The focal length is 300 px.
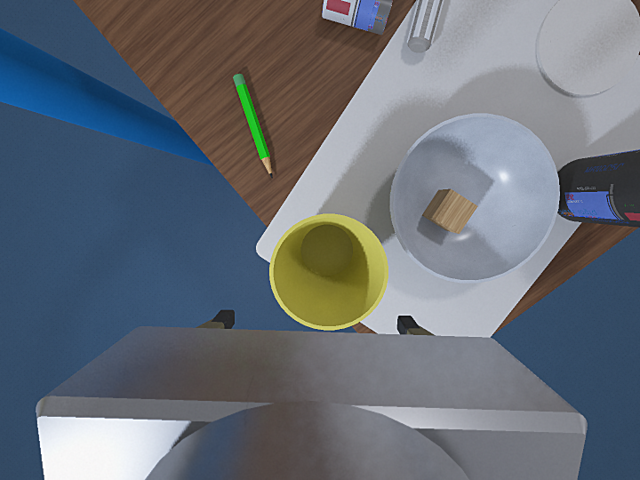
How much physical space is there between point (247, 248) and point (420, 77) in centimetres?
104.2

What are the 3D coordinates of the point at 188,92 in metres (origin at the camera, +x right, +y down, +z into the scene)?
(-0.138, -0.154, 0.318)

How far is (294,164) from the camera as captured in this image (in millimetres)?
326

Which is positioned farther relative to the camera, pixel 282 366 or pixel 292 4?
pixel 292 4

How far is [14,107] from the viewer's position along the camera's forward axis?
3.891 ft

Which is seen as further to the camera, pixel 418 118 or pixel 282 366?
pixel 418 118

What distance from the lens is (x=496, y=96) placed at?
31.3 centimetres

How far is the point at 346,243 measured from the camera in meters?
0.33

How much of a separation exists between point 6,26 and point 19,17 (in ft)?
0.20

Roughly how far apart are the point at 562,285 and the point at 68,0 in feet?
7.30

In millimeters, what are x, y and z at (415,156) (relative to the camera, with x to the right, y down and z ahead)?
(93, -81, 297)

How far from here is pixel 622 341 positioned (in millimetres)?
1292

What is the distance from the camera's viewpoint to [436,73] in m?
0.31

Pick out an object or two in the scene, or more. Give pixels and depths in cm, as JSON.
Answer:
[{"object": "bowl", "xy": [488, 179], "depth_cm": 31.8}, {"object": "block", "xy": [450, 211], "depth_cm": 29.3}, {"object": "can", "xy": [602, 189], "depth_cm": 26.1}, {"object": "pencil", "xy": [252, 121], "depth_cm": 31.1}, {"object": "battery", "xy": [358, 13], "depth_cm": 28.1}, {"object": "cup", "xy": [329, 271], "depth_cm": 33.5}]

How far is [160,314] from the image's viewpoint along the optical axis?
4.243 ft

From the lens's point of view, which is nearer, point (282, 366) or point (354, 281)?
point (282, 366)

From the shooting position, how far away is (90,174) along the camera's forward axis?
1.22 m

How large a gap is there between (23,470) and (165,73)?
6.674 ft
